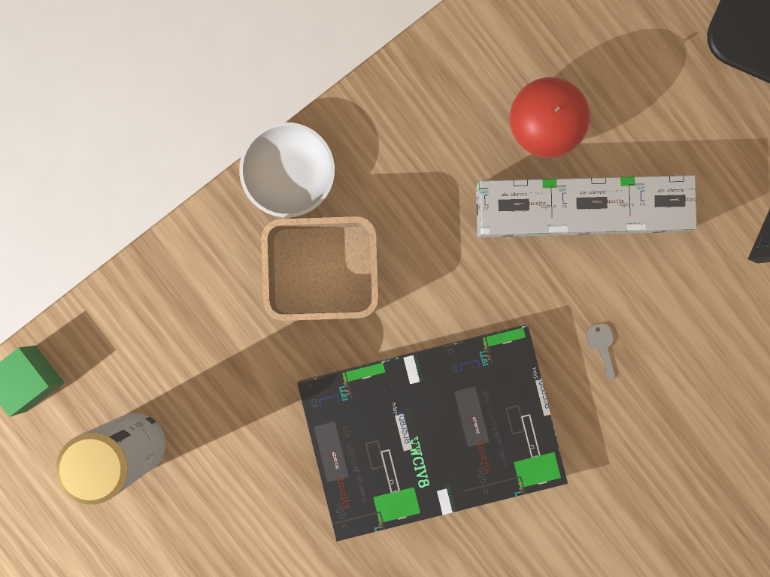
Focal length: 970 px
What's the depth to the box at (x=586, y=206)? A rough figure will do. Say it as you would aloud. Eighty-one centimetres
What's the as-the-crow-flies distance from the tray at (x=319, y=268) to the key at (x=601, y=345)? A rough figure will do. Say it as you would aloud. Twenty-five centimetres
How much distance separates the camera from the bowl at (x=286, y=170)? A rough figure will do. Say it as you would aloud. Eighty-five centimetres
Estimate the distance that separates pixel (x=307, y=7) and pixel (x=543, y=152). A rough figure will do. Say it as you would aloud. Ninety-eight centimetres
